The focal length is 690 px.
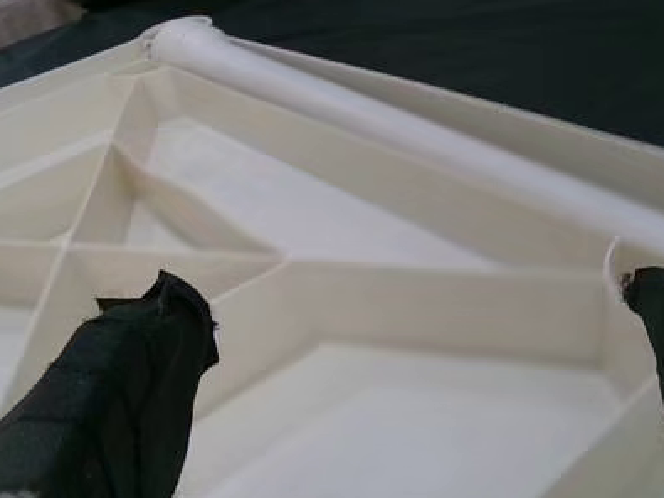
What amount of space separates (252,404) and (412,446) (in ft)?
0.18

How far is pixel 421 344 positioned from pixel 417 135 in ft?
0.31

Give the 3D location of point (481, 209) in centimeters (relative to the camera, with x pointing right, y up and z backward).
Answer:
(5.4, 1.4, -24.5)

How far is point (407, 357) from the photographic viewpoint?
0.22 m

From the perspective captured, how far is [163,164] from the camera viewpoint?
0.37 meters

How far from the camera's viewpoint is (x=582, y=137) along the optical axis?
0.25 m

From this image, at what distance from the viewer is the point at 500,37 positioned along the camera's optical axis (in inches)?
17.43

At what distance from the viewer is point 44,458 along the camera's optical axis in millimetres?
64

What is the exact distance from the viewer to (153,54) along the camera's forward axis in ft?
1.51

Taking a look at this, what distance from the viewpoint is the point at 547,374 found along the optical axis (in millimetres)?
197

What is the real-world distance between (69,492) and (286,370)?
0.16m

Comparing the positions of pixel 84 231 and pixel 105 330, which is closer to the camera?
pixel 105 330

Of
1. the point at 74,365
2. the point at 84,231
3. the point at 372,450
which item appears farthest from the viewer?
the point at 84,231

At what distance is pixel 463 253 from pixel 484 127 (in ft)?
0.20

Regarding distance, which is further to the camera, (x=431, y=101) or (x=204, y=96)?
(x=204, y=96)

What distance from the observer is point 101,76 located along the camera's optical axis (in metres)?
0.46

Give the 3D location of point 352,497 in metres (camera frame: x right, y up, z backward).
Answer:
(0.005, -0.065, -0.180)

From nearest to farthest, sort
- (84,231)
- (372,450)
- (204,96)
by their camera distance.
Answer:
(372,450) → (84,231) → (204,96)

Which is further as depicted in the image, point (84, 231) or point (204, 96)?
point (204, 96)

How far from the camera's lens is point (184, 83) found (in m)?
0.42

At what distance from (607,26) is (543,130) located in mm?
209

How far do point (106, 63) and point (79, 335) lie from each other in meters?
0.43

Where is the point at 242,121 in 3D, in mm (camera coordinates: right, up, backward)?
(-48, 69, -375)
